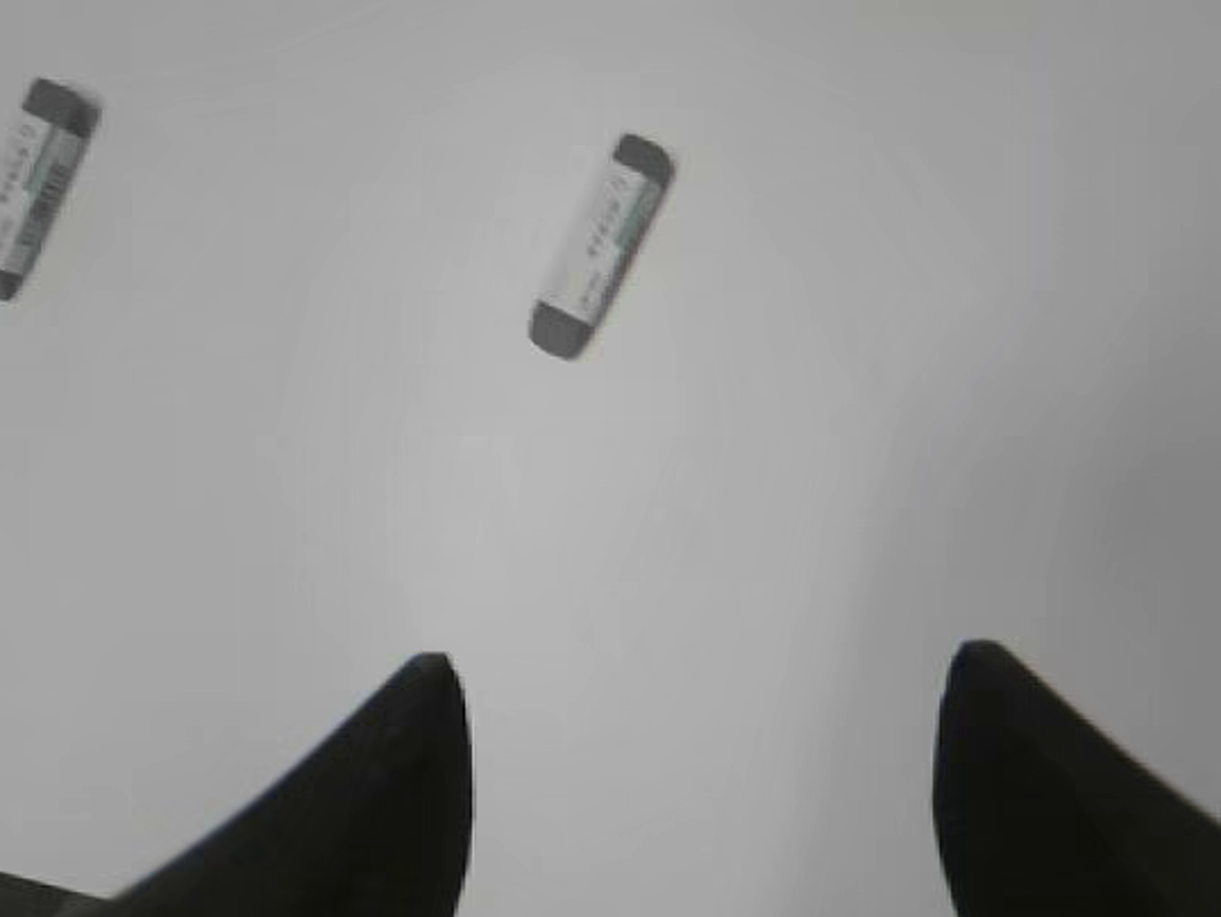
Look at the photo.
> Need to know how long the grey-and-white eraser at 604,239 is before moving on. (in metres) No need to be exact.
about 0.06 metres
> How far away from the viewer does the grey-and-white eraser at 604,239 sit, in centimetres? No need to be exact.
about 31 centimetres
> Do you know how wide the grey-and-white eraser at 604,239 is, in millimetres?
about 18 millimetres
